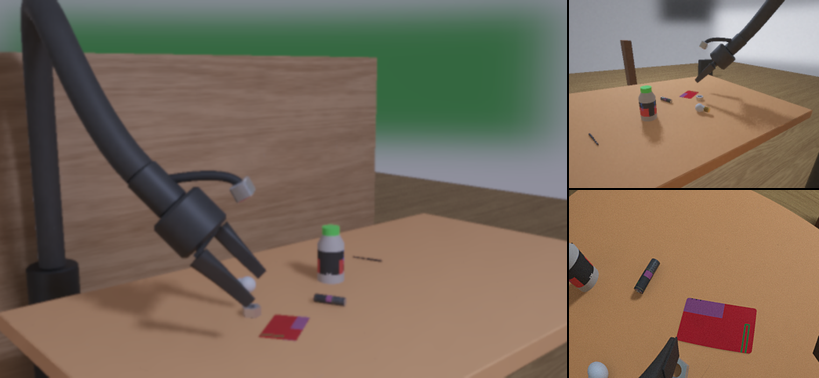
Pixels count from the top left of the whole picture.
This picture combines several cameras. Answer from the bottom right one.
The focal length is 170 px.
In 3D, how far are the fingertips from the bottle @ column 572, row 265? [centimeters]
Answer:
23.9
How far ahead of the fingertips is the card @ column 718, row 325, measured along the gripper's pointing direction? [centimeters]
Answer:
7.1
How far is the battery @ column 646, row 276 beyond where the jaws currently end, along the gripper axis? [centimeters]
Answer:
10.4
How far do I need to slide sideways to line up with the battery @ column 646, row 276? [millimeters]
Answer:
119 left
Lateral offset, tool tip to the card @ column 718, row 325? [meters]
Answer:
0.025 left
